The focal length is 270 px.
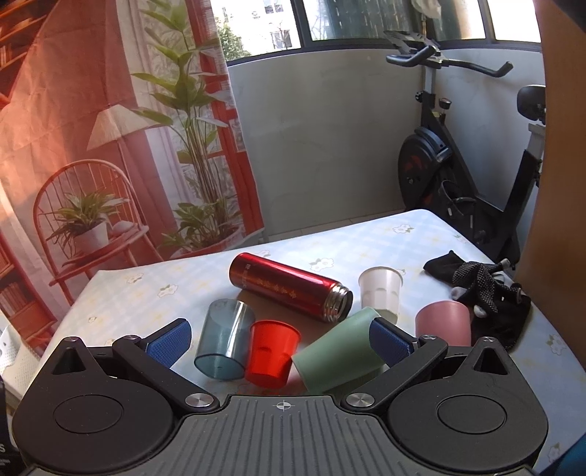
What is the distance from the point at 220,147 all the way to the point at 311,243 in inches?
27.02

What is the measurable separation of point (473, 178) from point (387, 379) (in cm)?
139.0

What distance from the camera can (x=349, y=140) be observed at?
1346mm

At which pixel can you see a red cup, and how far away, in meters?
[271,353], 0.293 meters

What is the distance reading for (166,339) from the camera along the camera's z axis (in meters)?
0.107

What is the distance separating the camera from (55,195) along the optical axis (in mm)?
684

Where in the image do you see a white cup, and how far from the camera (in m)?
[379, 293], 0.333 m

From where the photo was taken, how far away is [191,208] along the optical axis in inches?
41.29

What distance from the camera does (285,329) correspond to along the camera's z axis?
31.5 centimetres

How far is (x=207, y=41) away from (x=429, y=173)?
1.062 meters

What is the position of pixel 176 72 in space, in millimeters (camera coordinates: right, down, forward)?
(-387, -676, 793)

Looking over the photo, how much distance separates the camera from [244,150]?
1.088 m

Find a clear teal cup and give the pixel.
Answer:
(223, 337)

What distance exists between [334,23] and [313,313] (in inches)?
61.93

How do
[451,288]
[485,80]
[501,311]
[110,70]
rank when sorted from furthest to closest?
[485,80] → [110,70] → [451,288] → [501,311]

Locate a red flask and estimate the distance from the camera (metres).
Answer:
(289,291), 0.378 metres

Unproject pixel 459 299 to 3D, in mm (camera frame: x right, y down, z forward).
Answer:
(253, 62, 328)

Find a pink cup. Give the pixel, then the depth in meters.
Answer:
(443, 328), 0.252 meters

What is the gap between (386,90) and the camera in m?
1.191

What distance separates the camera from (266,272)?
0.414m

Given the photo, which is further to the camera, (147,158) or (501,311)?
(147,158)

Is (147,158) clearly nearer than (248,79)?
Yes

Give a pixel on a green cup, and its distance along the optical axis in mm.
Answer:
(339,361), 265 mm
